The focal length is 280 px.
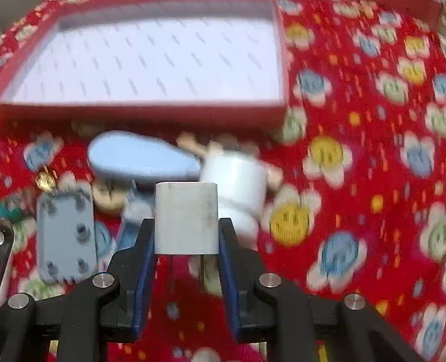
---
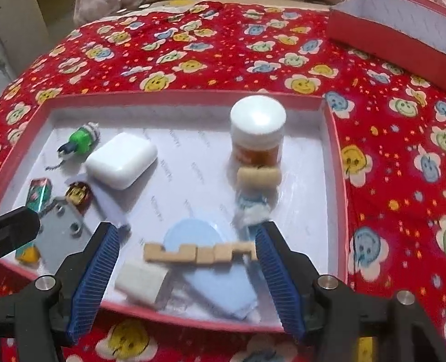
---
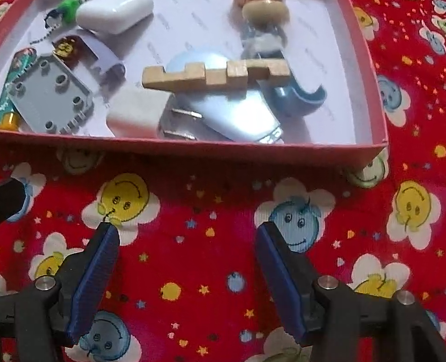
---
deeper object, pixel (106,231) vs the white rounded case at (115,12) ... the white rounded case at (115,12)
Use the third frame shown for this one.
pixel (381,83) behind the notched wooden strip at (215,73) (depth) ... 22 millimeters
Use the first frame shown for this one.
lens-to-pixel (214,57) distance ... 248 millimeters
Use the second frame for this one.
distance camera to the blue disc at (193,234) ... 183 millimeters
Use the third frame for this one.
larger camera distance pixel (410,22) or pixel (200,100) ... pixel (410,22)
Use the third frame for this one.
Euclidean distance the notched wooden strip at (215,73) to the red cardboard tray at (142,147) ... 54 millimeters
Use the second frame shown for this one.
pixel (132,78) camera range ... 300 millimeters
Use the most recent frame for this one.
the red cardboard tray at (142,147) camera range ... 127 millimeters
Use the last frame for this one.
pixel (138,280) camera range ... 127 millimeters
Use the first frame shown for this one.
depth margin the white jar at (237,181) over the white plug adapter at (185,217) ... 42 millimeters
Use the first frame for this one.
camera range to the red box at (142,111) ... 192 millimeters
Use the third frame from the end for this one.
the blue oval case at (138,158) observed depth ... 180 millimeters
